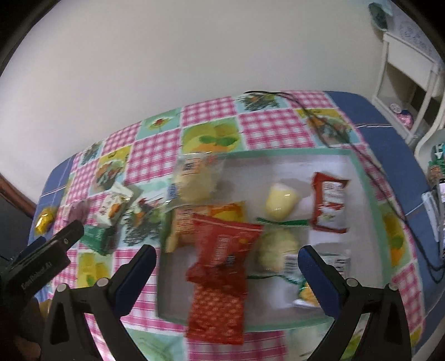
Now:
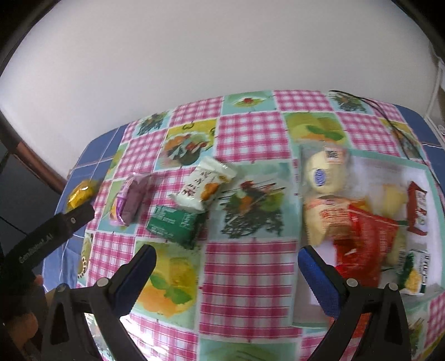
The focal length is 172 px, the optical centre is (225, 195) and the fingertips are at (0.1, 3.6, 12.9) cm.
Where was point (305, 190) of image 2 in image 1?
[174, 202]
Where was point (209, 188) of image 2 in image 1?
[113, 208]
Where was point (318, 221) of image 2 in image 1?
[174, 230]
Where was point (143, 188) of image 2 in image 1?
[80, 211]
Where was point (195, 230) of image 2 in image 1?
[105, 241]
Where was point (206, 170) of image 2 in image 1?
[114, 193]
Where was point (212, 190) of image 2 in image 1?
[116, 209]
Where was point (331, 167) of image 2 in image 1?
[184, 179]
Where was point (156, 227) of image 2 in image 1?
[83, 241]
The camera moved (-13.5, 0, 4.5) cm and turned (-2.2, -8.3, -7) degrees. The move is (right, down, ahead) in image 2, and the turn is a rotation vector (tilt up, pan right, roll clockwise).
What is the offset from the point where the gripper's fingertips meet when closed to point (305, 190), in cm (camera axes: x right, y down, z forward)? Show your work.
In image 1: (174, 202)
Lens distortion: too large to triangulate
Depth ~ 18.5 cm
Right of the camera ~ 9.3 cm
Down from the camera ~ -0.6 cm
Offset = (right, down, depth) - fingertips = (9.3, -0.6, 18.5) - (0.1, 3.6, 12.9) = (9.2, -4.2, 5.6) cm
Between the fingers? no
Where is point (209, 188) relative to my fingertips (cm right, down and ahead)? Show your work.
In image 1: (113, 208)
Lens distortion: too large to triangulate
Depth ~ 23.3 cm
Right of the camera = (x - centre x) * depth / focal length = (209 - 225) * 23.3 / 172 = -2.2 cm
Down from the camera = (y - centre y) * depth / focal length = (188 - 195) * 23.3 / 172 = -0.9 cm
Offset = (right, down, depth) - fingertips = (-2.2, -0.9, 23.3) - (0.1, 3.6, 12.9) = (-2.3, -4.5, 10.4) cm
Between the fingers? no
